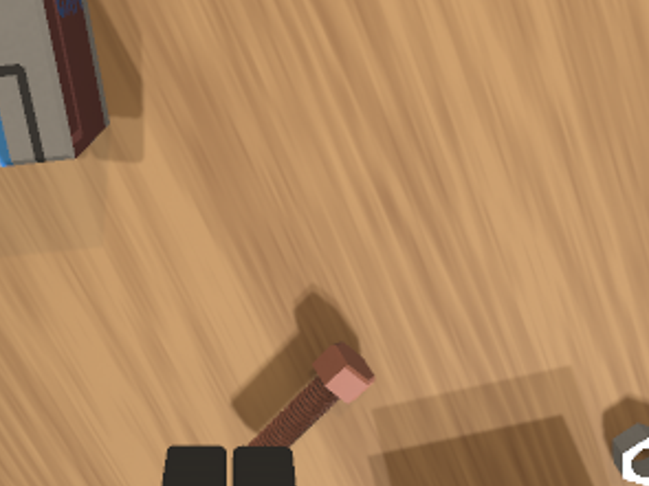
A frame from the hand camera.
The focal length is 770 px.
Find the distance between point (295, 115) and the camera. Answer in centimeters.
12.7 cm
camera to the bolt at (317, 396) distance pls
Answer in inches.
5.4 in
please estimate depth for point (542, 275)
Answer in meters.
0.140 m
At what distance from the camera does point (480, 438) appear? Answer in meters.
0.151 m
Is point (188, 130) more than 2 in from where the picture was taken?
yep
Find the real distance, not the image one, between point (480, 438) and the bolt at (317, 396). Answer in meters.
0.035 m
